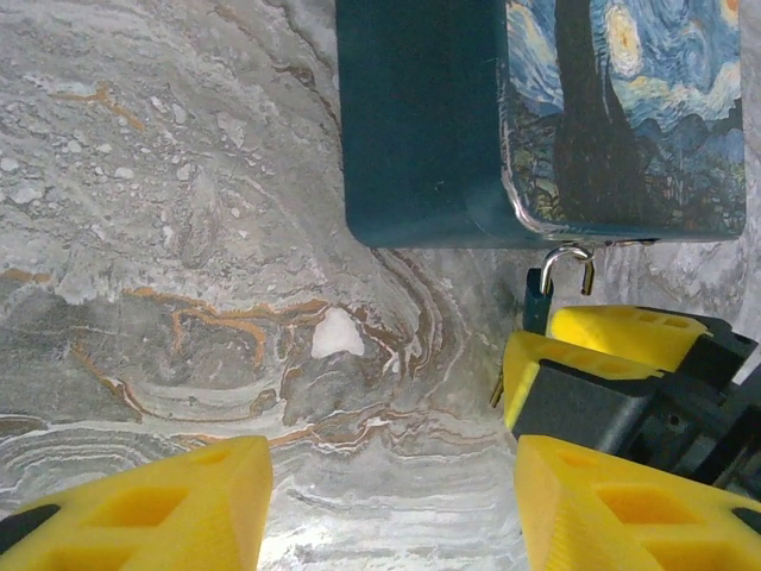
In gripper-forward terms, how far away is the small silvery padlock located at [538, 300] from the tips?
Around 11.4 cm
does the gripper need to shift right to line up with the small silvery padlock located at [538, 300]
Yes
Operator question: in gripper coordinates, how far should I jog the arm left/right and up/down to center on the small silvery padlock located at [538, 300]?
Right: 6.4 cm, then down: 2.2 cm
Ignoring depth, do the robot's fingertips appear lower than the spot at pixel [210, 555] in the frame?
No
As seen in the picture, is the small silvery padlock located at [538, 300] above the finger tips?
Yes
